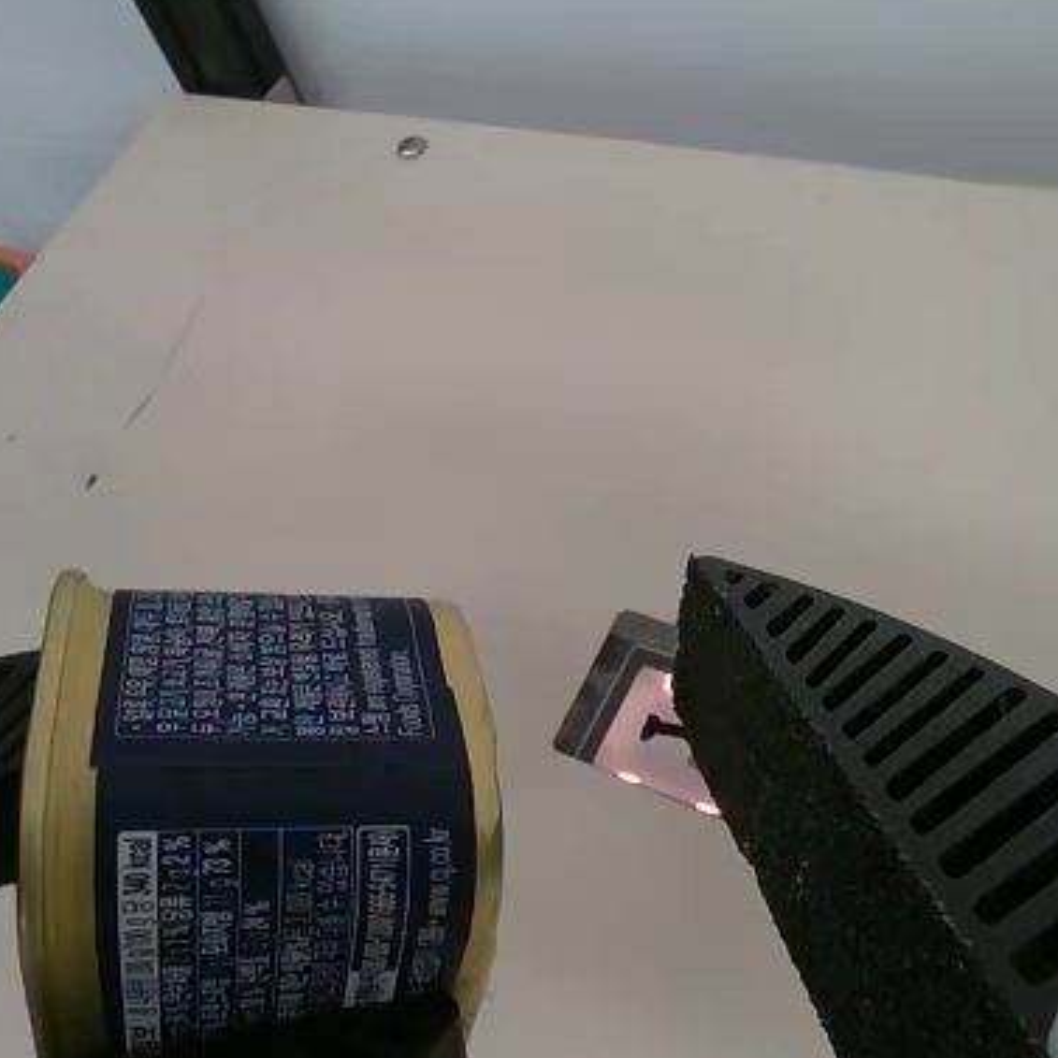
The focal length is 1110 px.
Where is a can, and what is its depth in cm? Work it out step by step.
Pixel: (273, 806)
Opposite edges: (23, 829), (500, 829)
Apparent size = 500 - 23 = 477 px
True size ≈ 5.2 cm
Distance = focal length * true size / apparent size = 1110 * 5.2 / 477 = 12.1 cm
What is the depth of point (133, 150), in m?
0.577
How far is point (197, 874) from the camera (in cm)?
11.8
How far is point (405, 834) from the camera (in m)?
0.121
